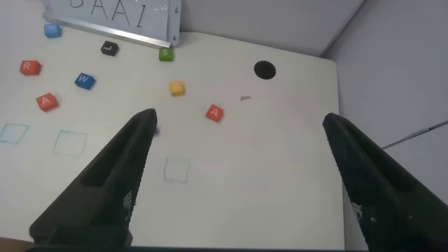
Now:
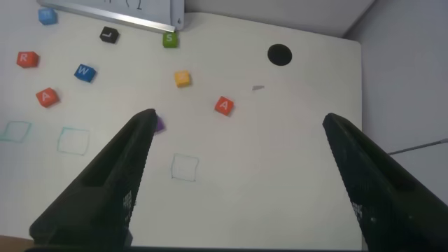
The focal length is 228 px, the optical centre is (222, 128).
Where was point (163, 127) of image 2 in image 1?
[158, 132]
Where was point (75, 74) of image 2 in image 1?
[76, 82]
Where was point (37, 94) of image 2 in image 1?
[37, 99]
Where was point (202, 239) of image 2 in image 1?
[192, 237]
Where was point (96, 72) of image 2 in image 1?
[95, 80]
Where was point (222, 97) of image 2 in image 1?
[212, 105]
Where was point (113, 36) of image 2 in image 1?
[113, 49]
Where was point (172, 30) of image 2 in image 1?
[168, 46]
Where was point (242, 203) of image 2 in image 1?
[231, 203]
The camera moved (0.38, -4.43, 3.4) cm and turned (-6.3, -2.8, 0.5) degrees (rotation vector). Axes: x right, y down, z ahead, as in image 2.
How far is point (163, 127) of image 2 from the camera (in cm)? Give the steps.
In image 1: (158, 132)
Lens distortion: small
Without the rotation = (158, 132) rotated by (6.3, 2.8, -0.5) degrees = (170, 107)
Disparity in y = 107 − 127 = -20 px
Pixels from centre = 107 − 128 = -21 px
Depth = (focal length × move down − pixels from centre × move ahead) / disparity = (228 × (-4.43) − (-21) × 3.4) / (-20) = (-1010.04 − (-71.4)) / (-20) = -938.64 / (-20) = 46.9 cm
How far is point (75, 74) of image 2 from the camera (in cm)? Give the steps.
In image 1: (76, 82)
Lens distortion: small
Without the rotation = (76, 82) rotated by (6.3, 2.8, -0.5) degrees = (87, 58)
Disparity in y = 58 − 74 = -16 px
Pixels from centre = 58 − 128 = -70 px
Depth = (focal length × move down − pixels from centre × move ahead) / disparity = (228 × (-4.43) − (-70) × 3.4) / (-16) = (-1010.04 − (-238)) / (-16) = -772.04 / (-16) = 48.3 cm
